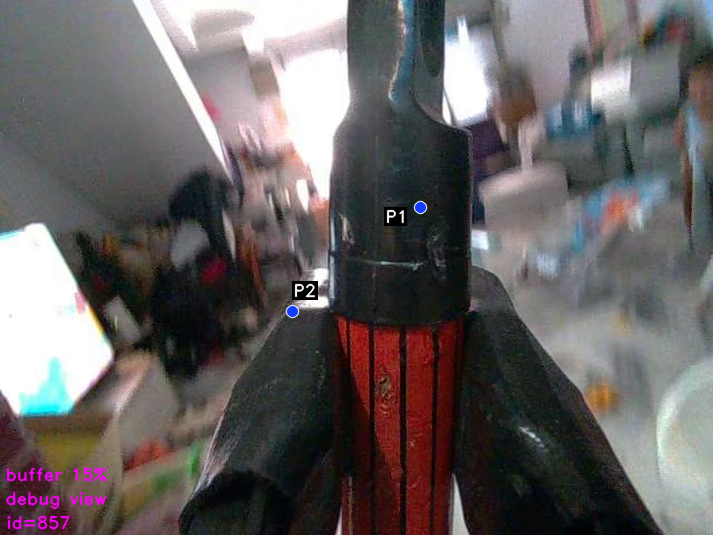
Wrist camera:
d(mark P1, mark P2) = 2.6 centimeters
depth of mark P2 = 7.3 centimeters
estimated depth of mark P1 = 6.6 centimeters
